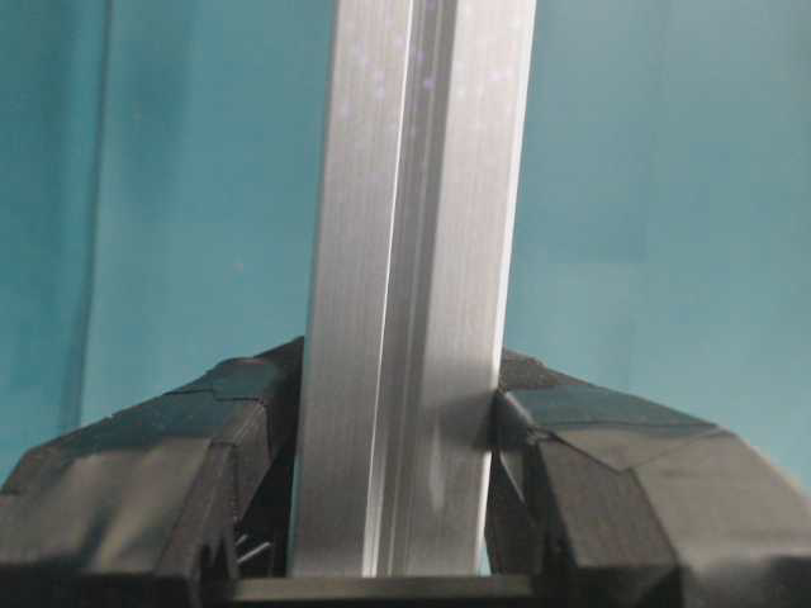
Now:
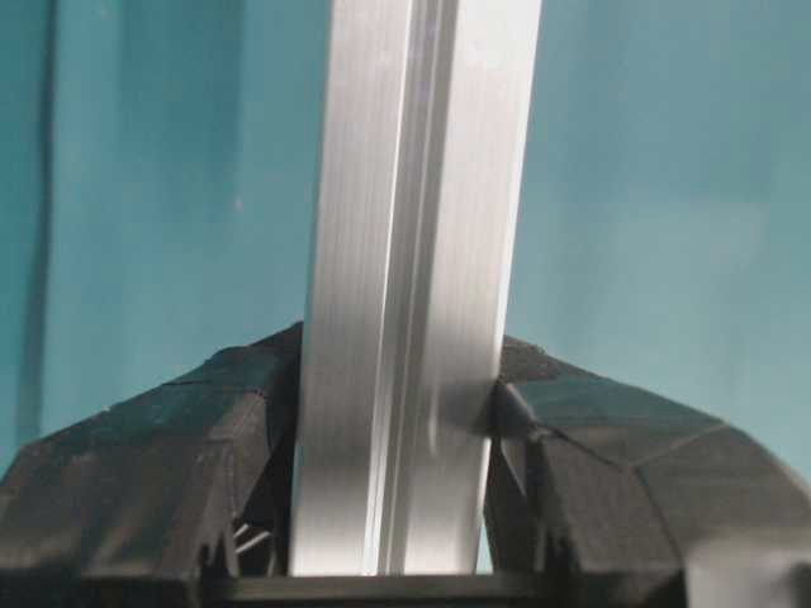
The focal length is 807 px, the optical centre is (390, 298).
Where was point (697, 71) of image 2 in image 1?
[575, 209]
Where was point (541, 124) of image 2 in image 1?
hidden
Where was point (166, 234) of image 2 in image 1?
[190, 327]
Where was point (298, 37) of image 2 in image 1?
[291, 186]
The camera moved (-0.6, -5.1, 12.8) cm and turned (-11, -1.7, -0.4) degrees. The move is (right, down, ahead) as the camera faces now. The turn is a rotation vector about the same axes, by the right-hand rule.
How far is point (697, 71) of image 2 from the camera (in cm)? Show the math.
Match in image 1: (575, 209)
Lens distortion: small
Corrected for the turn = (575, 209) rotated by (11, 1.7, 0.4) degrees = (610, 47)
Parallax in x = 610 - 697 = -87 px
Pixels from centre = 610 - 390 = 220 px
Depth = (focal length × move right - pixels from centre × move ahead) / parallax = (807 × (-0.6) - 220 × 12.8) / (-87) = (-484.2 - 2816) / (-87) = -3300.2 / (-87) = 37.9 cm
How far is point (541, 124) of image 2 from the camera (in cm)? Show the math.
Match in image 1: hidden, so can't triangulate
Depth by eye ≈ 37.6 cm
